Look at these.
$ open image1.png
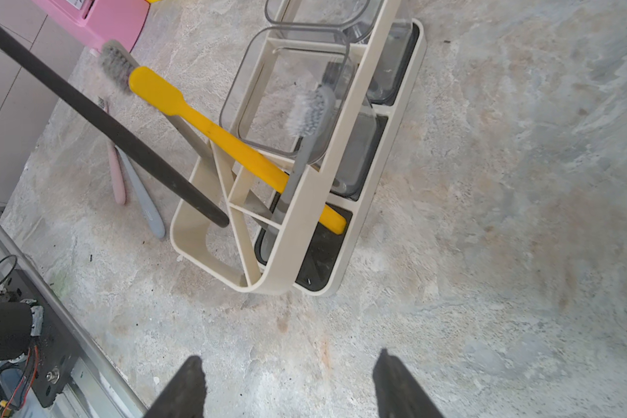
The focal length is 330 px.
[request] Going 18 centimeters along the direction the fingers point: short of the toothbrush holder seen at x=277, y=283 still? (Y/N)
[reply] N
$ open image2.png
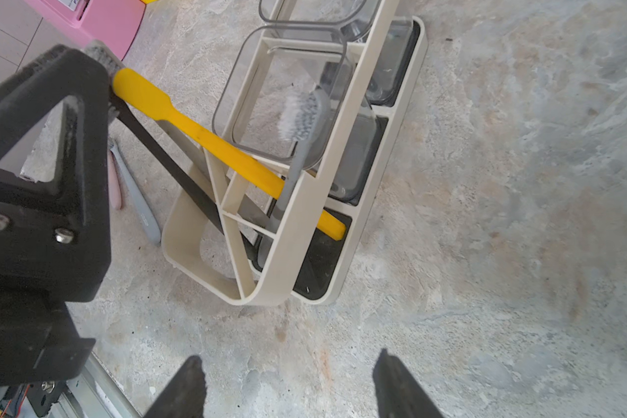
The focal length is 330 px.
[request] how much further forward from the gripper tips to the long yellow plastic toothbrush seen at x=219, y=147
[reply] around 9.9 centimeters
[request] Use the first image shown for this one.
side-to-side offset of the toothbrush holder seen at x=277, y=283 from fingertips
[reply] left by 0.9 centimeters
